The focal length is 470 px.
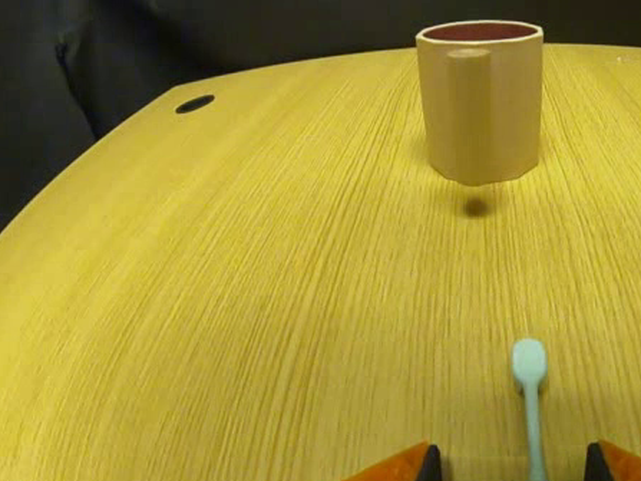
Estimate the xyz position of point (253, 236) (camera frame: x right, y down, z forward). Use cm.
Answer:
(-3.9, -0.3, 25.5)

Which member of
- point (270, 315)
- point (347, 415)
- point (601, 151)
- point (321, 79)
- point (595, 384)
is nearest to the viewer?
point (595, 384)

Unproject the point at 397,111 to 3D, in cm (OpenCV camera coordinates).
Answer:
(5.6, -11.8, 35.4)

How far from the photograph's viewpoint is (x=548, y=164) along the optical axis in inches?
9.46

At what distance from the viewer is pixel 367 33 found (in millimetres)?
550

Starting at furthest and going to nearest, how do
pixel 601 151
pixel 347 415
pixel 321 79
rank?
pixel 321 79
pixel 601 151
pixel 347 415

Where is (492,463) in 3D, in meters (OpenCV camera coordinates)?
(0.047, 0.079, 0.118)

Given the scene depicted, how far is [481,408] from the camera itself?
0.442 feet

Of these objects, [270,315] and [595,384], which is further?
[270,315]

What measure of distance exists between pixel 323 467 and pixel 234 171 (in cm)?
24.7

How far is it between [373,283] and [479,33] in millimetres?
180

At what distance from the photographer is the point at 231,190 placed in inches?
12.07

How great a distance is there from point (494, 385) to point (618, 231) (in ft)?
0.362

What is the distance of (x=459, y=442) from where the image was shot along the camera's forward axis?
0.418 ft

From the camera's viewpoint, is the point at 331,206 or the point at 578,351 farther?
the point at 331,206

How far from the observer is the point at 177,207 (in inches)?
12.22

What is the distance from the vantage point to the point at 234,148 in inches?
14.49

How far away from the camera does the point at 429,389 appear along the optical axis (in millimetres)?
147

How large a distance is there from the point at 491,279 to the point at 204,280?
0.474 ft

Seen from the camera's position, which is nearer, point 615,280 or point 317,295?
point 615,280

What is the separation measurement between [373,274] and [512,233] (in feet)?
0.229

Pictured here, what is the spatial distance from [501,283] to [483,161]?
6.9 cm

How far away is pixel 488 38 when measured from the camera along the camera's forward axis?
9.33 inches
